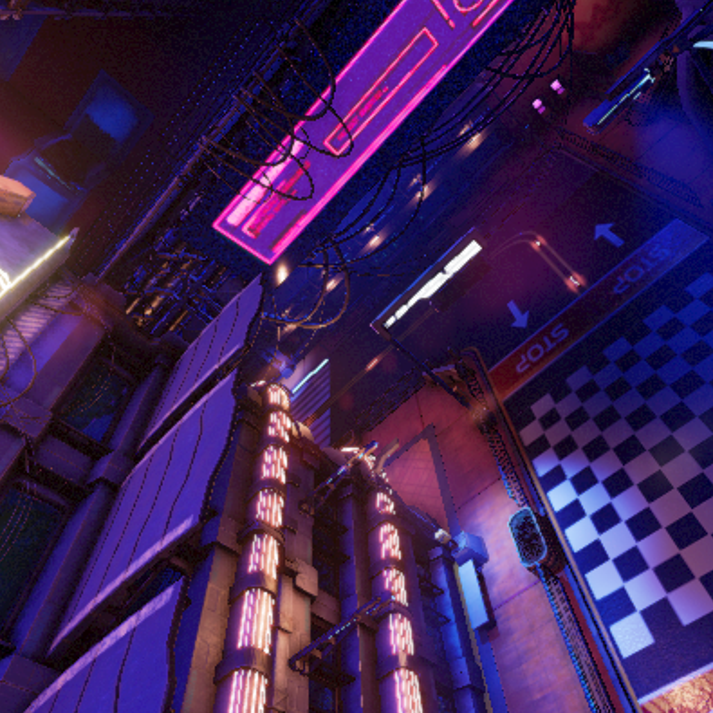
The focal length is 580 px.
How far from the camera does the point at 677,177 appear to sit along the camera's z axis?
26.2 m

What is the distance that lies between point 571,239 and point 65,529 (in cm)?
2686

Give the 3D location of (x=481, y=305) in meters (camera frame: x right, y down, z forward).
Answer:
(7.09, -2.78, 32.83)

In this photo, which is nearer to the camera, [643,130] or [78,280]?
[78,280]

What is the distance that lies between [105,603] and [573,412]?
18.4 meters

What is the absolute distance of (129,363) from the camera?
16.7m

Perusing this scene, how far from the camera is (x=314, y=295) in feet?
157

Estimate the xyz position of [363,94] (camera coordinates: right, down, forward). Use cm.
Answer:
(25, -829, 1887)

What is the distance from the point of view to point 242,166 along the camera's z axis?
19350mm

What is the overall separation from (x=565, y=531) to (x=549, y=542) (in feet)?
3.17

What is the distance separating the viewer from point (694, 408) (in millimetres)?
18277

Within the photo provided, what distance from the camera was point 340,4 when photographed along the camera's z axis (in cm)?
1733

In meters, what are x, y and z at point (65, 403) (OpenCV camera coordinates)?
(-7.00, 1.17, 14.00)

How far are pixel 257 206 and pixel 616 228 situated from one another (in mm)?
17444

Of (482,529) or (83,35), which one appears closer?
(482,529)

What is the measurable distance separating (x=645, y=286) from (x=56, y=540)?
22524 mm

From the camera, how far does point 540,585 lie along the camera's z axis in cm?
1815

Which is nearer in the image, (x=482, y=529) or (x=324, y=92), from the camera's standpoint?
(x=324, y=92)

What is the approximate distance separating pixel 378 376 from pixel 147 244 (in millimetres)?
19811

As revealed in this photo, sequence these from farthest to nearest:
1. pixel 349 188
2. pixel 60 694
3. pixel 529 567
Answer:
1. pixel 349 188
2. pixel 529 567
3. pixel 60 694

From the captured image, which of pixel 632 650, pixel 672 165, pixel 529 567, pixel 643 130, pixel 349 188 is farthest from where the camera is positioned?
pixel 643 130

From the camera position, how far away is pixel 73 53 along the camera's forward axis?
49.0 meters

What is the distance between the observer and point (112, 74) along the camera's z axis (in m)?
49.9
